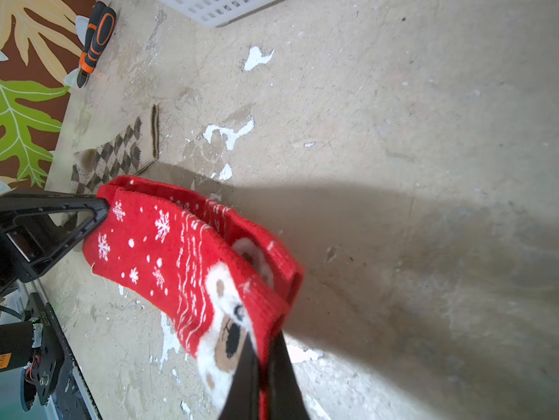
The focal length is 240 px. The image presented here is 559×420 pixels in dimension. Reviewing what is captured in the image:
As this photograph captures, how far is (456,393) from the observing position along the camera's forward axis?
4.34 inches

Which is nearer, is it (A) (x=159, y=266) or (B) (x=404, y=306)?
(B) (x=404, y=306)

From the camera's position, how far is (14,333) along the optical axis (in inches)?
12.69

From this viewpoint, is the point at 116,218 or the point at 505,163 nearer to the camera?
the point at 505,163

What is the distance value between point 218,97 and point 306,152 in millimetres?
117

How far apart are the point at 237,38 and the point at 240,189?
0.142 meters

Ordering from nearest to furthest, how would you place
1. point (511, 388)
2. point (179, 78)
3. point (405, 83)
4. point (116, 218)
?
point (511, 388)
point (405, 83)
point (116, 218)
point (179, 78)

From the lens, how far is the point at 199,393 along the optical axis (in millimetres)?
181

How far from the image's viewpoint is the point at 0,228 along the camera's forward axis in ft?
0.542

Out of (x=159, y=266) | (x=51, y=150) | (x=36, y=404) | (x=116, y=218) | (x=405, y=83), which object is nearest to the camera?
(x=405, y=83)

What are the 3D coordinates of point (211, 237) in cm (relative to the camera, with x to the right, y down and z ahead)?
(-3.7, 1.4, 12.6)

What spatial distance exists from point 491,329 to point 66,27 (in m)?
0.842

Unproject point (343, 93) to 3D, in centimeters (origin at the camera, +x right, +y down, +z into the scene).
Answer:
(4.1, -7.1, 15.9)

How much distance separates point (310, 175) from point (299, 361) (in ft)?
0.358

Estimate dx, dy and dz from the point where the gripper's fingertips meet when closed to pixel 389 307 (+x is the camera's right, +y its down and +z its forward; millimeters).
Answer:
(64, -3, 32)

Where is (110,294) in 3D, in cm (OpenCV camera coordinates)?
(-21.0, 9.8, 27.4)

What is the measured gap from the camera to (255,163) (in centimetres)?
18.8

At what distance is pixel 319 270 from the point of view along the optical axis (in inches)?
5.84

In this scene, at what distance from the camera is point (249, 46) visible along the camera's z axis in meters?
0.213

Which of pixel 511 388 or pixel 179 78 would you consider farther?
pixel 179 78

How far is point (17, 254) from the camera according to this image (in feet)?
0.573

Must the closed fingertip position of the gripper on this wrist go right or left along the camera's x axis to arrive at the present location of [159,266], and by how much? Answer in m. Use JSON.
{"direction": "left", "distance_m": 0.084}

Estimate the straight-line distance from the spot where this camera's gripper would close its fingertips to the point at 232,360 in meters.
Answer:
0.015

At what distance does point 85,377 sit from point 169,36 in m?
0.420

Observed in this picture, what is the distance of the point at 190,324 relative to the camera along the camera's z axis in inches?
5.51

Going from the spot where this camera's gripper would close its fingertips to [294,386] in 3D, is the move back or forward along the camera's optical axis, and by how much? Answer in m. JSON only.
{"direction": "back", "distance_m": 0.028}

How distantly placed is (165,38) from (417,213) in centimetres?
35.4
